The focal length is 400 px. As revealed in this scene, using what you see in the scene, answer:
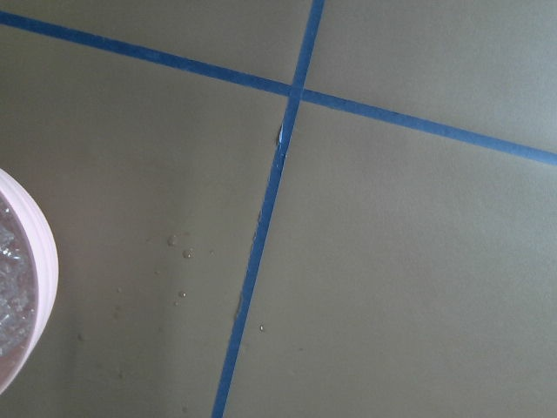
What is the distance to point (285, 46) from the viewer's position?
1.100ft

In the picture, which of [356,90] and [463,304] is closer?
[356,90]

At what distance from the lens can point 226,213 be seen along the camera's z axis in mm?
346

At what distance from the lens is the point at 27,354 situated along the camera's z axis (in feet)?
0.813

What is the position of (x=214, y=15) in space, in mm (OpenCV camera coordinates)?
(-53, -157, 328)

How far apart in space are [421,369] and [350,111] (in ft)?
0.807

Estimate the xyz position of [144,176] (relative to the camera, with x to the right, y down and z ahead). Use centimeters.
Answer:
(-11.3, -2.6, 33.7)

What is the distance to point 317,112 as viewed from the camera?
0.343 metres

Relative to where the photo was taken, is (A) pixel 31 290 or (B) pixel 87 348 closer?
(A) pixel 31 290

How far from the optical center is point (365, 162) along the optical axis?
351 mm

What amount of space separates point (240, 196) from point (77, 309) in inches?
6.69

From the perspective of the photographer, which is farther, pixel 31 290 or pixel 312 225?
pixel 312 225

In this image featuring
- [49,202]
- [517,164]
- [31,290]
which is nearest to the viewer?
[31,290]

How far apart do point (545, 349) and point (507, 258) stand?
0.100m

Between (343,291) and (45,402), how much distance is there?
0.278m

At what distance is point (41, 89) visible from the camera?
323mm

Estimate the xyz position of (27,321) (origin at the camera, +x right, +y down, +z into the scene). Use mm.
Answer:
(-181, 82, 288)

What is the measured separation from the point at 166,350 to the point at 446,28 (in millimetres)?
369

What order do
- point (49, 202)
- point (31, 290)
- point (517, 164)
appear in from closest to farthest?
point (31, 290), point (49, 202), point (517, 164)

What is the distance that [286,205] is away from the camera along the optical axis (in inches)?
13.75

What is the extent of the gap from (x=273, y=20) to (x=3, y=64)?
0.719ft

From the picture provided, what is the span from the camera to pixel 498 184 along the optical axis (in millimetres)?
362

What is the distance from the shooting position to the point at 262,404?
366 millimetres
